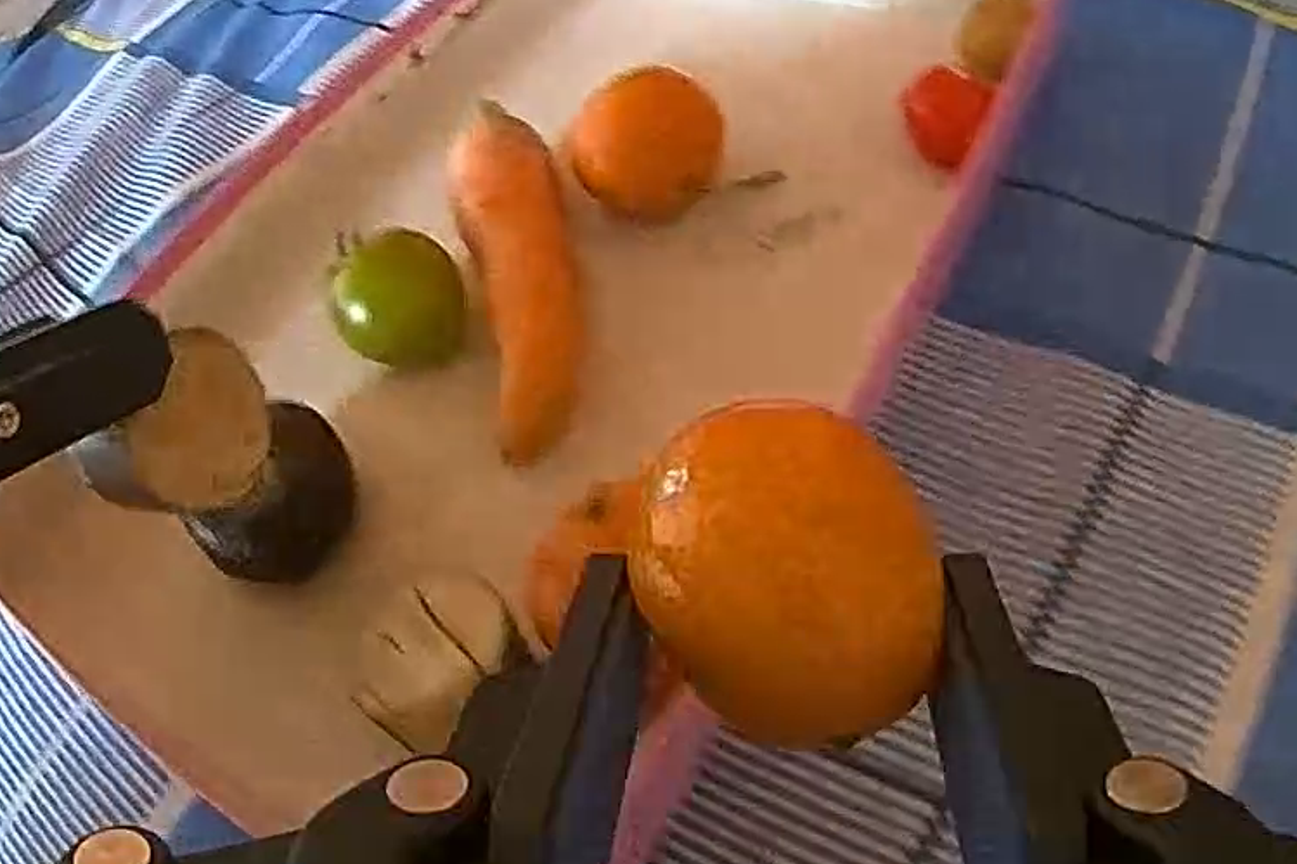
(1) When the orange located at [787, 563] is moved over to the dark round fruit located at [284, 502], does it end up farther from the camera or closer to it?
Solution: farther
(2) To get to the dark round fruit located at [284, 502], must the orange located at [787, 563] move right or left in the picture?
Solution: left
(3) Is the orange located at [787, 563] wider than 4 cm in width?
Solution: nope
